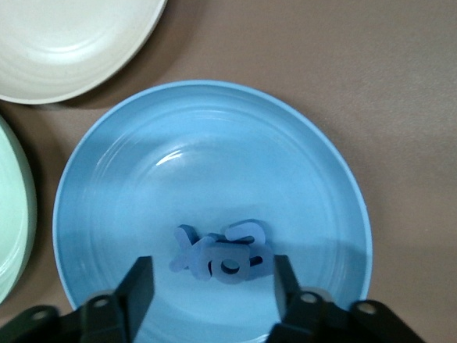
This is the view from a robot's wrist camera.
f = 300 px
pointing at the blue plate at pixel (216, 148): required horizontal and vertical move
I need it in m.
Right: 0.001 m, up: 0.062 m.
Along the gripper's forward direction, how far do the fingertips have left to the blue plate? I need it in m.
About 0.034 m.
